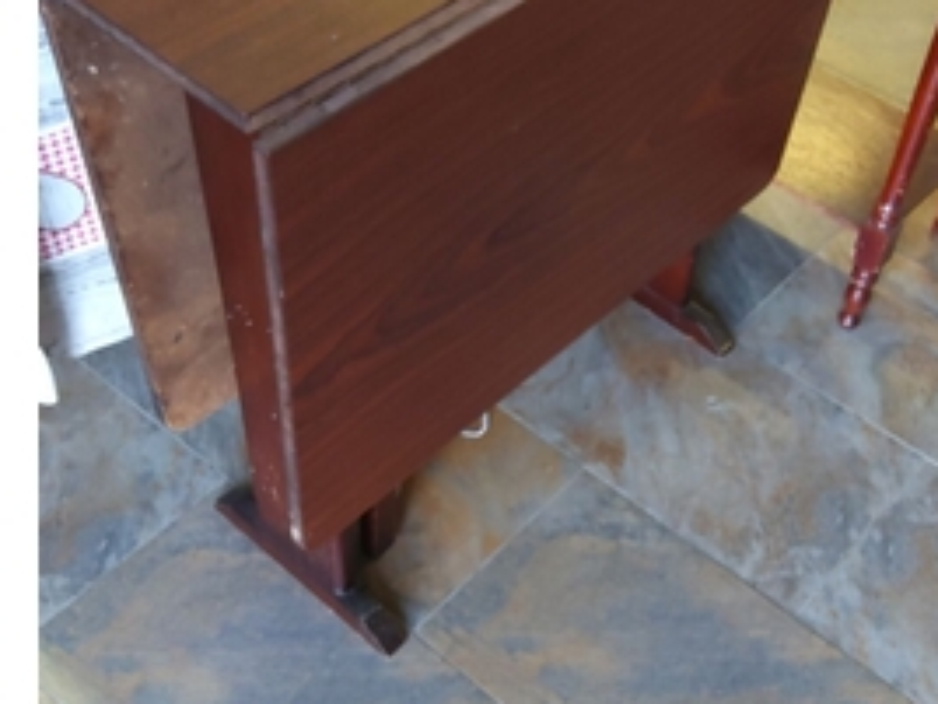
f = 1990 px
Of the dark-stained wooden table at (463, 92) and the table foot at (330, 565), the one nearer the lens is the dark-stained wooden table.
Straight-line distance, the dark-stained wooden table at (463, 92) to the table foot at (330, 565): 0.62 m.
